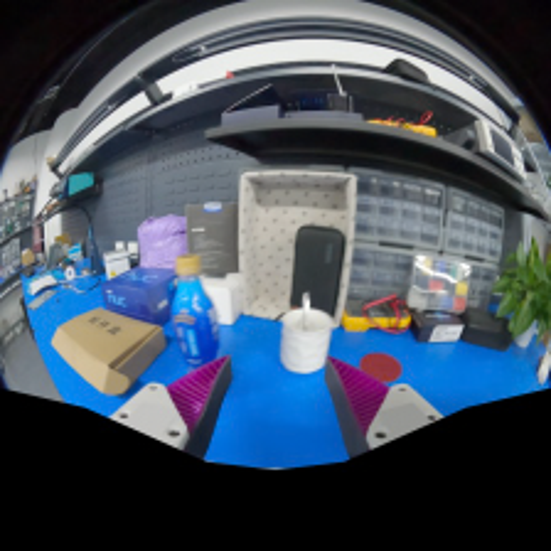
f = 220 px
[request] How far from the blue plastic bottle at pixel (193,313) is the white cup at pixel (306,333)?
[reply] 170 mm
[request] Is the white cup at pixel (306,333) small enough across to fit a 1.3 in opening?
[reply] no
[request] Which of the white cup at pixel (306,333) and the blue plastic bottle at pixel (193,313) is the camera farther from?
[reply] the white cup
